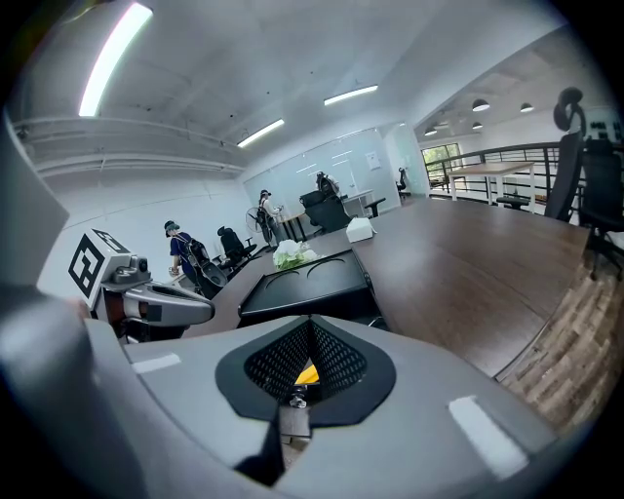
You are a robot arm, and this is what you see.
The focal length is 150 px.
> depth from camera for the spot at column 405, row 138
3.34 m or so.
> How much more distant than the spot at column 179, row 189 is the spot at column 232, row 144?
0.44 m more distance.
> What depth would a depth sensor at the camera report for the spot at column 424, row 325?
It's 0.17 m away.
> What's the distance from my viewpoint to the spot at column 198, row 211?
Looks like 2.75 m.
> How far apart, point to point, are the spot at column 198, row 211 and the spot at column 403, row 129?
About 5.78 m, straight-line.
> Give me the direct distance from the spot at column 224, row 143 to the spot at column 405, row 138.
About 4.80 m apart.
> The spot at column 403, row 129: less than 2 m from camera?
nope
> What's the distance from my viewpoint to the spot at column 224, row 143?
It's 2.67 m away.
